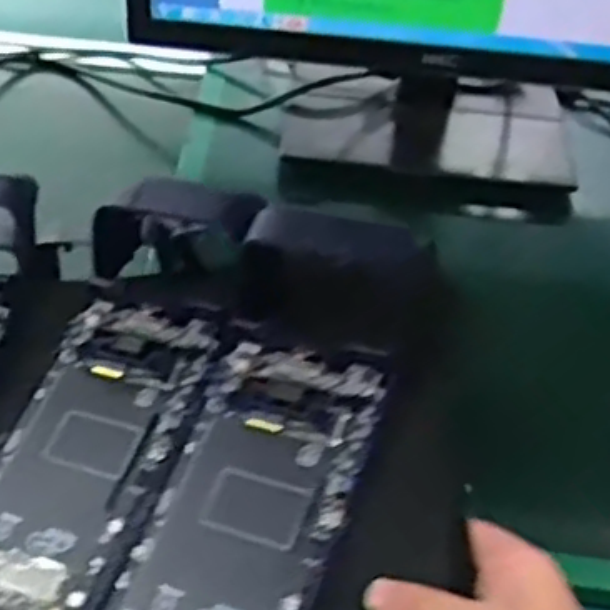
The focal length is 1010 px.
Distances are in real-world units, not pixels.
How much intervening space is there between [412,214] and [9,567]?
407mm

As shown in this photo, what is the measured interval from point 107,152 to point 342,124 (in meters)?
0.190

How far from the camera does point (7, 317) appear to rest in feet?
1.649

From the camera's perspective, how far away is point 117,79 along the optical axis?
84.4 centimetres

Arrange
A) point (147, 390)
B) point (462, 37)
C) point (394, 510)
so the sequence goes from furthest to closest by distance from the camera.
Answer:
point (462, 37) > point (147, 390) > point (394, 510)

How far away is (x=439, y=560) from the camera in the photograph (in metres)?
0.402

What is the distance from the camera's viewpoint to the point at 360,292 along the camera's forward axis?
0.440 m

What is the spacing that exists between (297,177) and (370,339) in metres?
0.328

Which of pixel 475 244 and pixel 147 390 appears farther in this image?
pixel 475 244

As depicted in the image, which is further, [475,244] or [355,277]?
[475,244]

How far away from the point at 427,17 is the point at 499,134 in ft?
0.442

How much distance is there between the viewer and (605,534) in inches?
19.89

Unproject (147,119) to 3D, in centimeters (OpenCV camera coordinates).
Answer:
(-12.6, -14.9, 79.4)

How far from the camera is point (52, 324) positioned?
0.497m

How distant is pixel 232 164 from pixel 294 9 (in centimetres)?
11.8

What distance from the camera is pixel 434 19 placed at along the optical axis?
704mm

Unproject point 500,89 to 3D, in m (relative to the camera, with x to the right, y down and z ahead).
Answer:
(0.159, -0.177, 0.833)

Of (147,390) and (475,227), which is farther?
(475,227)

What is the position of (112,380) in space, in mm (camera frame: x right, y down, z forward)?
(-90, 36, 468)

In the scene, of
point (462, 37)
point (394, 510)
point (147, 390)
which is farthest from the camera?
point (462, 37)

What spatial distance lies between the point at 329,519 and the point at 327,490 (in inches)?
0.54

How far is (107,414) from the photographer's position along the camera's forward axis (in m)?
0.457

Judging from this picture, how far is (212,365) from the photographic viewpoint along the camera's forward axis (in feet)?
1.520
